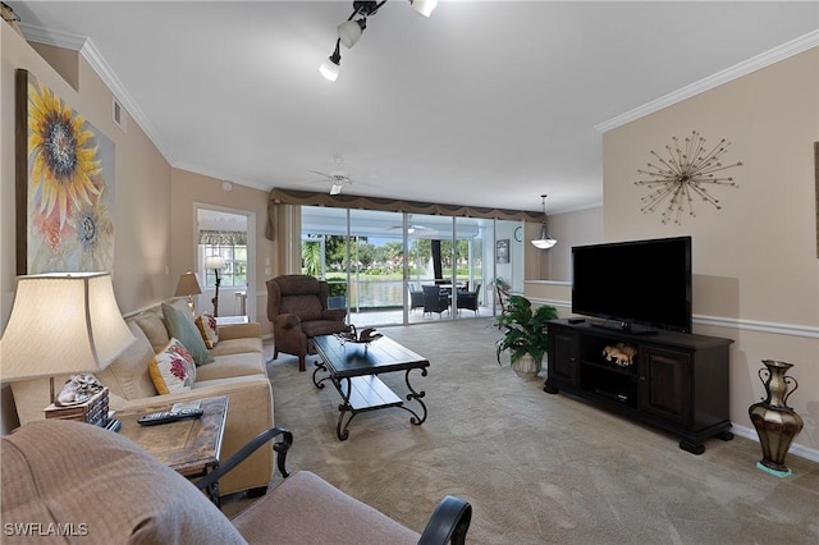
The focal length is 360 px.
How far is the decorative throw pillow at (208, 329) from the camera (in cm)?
344.0
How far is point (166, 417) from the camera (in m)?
1.521
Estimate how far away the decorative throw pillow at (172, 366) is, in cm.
203.5
